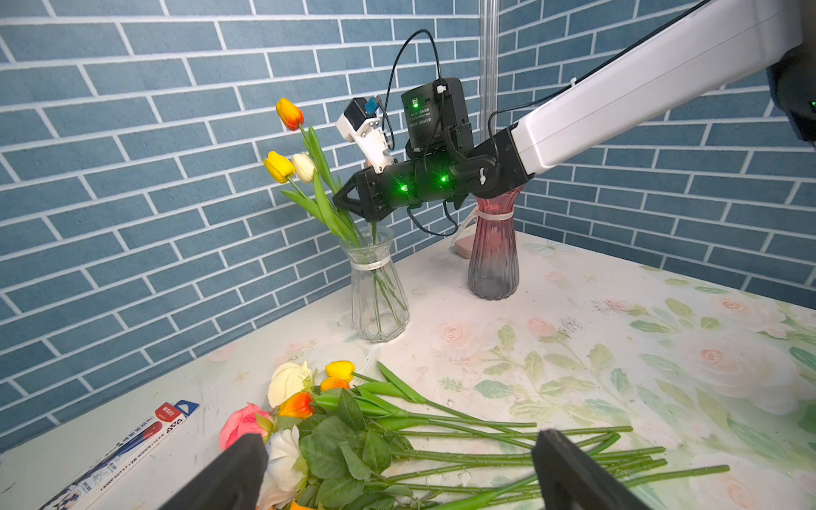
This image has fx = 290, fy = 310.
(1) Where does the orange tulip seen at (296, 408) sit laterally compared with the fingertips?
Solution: 12.8 centimeters to the left
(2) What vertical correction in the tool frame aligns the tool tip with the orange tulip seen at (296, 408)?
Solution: 21.4 centimeters down
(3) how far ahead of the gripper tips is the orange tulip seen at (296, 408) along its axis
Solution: 18.6 centimeters
